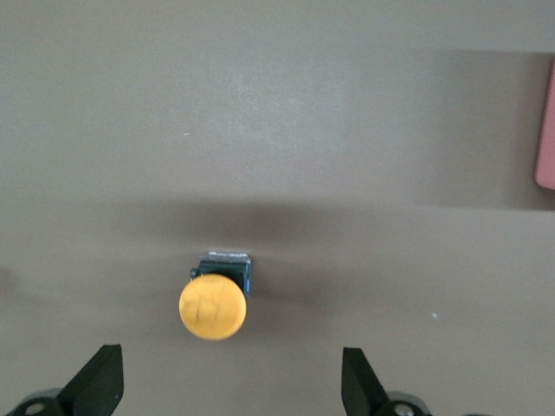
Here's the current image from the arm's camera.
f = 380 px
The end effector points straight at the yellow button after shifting 0.016 meters left and 0.007 meters up.
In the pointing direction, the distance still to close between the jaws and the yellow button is 0.052 meters.
